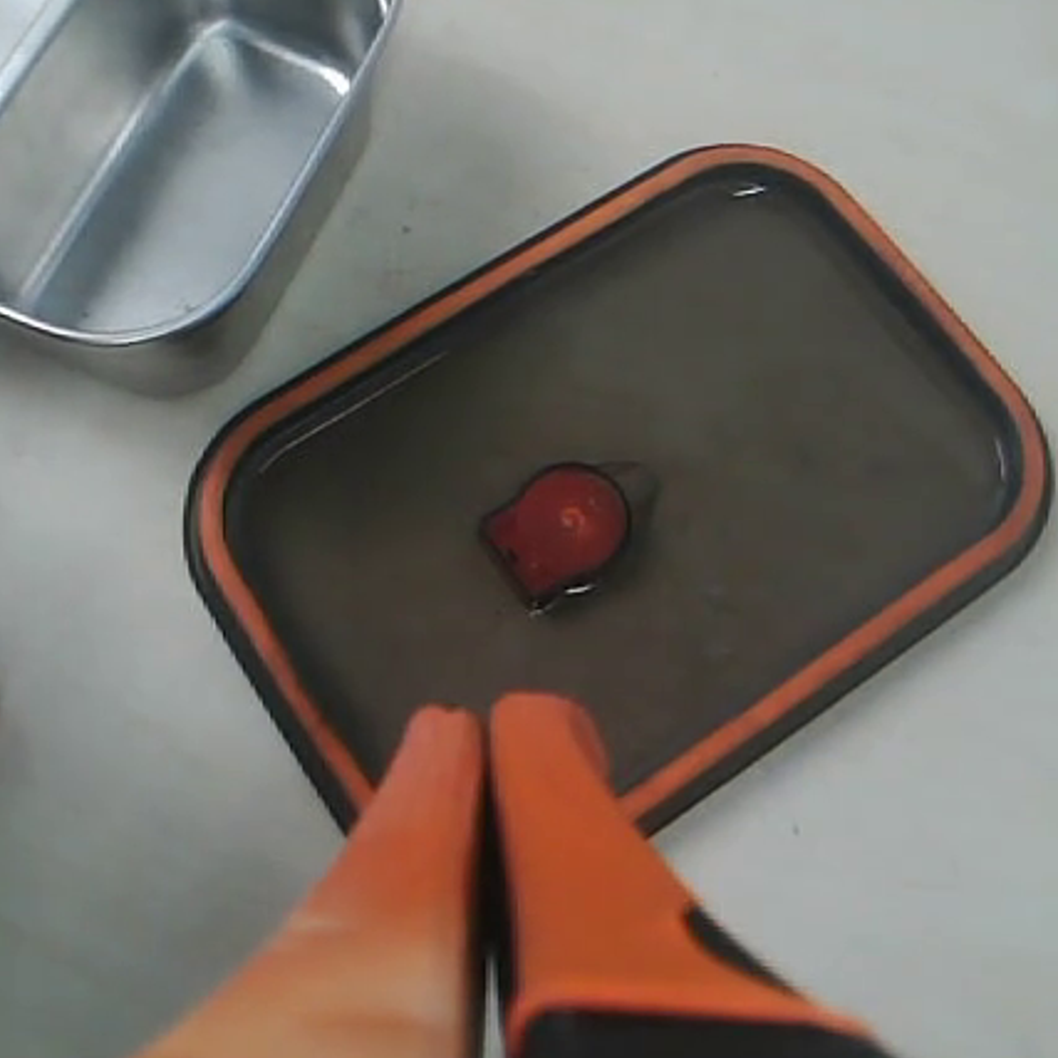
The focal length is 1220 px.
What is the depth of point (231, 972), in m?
0.305
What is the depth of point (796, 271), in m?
0.373
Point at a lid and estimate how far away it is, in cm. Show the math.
Position in the image: (692, 457)
Opposite edges: (278, 723), (952, 315)
Size in the image = sqrt((952 - 278)**2 + (723 - 315)**2) = 788 px
True size ~ 22.4 cm
Distance from the camera = focal length * true size / size in the image = 1220 * 22.4 / 788 = 34.7 cm
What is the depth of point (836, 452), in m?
0.354
